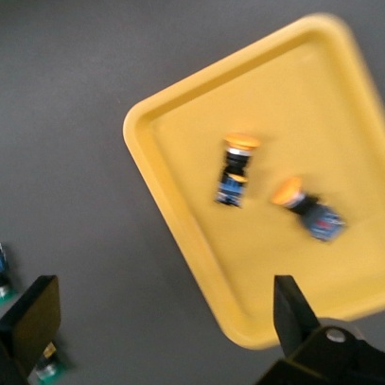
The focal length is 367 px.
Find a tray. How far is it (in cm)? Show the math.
Position in the image: (191, 243)
Edges: (223, 59), (353, 318)
Size in pixels = sqrt((353 - 223)^2 + (318 - 59)^2) = 290 px
Real size ≈ 34.0 cm
Depth = focal length * real size / size in pixels = 367 * 34.0 / 290 = 43.0 cm
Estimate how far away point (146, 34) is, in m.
0.432
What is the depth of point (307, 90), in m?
0.414
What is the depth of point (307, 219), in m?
0.411
